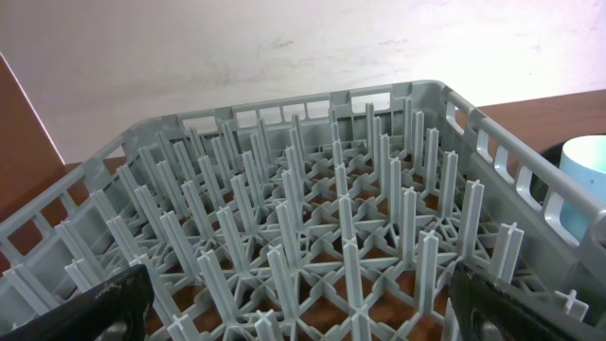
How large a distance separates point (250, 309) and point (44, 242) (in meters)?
0.23

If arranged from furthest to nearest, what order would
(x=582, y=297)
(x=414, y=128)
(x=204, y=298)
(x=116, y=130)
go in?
(x=116, y=130) → (x=414, y=128) → (x=204, y=298) → (x=582, y=297)

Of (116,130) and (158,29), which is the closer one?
(158,29)

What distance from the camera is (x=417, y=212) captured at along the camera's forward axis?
0.35 meters

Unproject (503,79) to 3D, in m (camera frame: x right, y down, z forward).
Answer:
(0.376, -0.175, 0.575)

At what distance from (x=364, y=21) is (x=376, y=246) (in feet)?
1.31

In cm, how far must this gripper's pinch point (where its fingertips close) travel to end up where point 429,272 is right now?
16.0

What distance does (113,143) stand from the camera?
1.441ft

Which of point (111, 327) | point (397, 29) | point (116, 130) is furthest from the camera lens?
point (116, 130)

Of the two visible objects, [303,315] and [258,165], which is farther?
[258,165]

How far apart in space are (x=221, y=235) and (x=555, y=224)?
1.043 feet

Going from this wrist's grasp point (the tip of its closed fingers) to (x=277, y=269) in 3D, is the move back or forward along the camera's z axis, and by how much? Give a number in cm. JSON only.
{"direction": "forward", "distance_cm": 12.9}

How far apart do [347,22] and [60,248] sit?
0.52 metres

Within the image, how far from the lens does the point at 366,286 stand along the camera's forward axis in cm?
28.2

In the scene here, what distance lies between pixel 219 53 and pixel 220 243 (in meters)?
0.37

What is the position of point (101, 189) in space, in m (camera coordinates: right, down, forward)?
(-0.266, 0.024, 0.401)

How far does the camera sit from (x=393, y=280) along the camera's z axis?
0.902 feet

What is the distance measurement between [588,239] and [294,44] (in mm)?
488

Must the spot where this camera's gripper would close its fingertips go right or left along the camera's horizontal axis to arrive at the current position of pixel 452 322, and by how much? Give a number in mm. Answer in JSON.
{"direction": "right", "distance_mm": 109}

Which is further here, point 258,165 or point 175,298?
point 258,165

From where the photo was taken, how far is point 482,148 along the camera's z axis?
0.34 m

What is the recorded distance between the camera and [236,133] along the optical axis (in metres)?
0.52

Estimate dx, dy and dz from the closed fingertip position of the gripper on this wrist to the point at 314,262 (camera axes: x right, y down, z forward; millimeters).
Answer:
(12, 59, 216)

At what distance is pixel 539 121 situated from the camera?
51.4 cm

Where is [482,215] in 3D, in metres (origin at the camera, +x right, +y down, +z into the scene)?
(0.191, 0.047, 0.327)

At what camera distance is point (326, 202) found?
37.8cm

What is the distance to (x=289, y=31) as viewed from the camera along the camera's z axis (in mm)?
540
